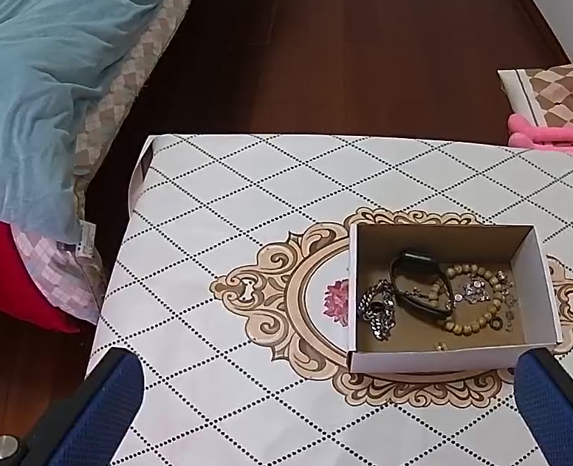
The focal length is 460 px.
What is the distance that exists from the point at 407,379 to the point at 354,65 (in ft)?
3.748

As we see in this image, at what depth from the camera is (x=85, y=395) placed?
0.090 meters

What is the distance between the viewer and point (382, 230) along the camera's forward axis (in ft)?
1.338

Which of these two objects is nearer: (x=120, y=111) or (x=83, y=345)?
(x=120, y=111)

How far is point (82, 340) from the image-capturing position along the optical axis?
92.5 centimetres

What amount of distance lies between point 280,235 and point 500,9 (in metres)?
1.574

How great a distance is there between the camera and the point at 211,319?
441mm

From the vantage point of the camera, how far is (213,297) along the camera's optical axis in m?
0.454

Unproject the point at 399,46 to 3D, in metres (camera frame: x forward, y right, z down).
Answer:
(1.364, 0.362, -0.610)

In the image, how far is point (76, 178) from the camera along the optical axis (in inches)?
23.66

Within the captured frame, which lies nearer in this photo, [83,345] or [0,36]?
[0,36]

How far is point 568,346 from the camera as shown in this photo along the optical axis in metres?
0.382

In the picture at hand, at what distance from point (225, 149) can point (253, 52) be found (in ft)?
3.153

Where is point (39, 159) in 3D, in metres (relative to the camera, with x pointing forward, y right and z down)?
(0.477, -0.295, -0.084)

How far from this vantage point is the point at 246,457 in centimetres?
36.6

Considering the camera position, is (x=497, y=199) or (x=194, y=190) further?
(x=194, y=190)

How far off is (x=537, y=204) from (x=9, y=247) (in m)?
0.693

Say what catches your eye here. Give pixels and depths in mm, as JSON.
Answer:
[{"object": "jewelry box", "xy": [453, 301], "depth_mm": 402}]
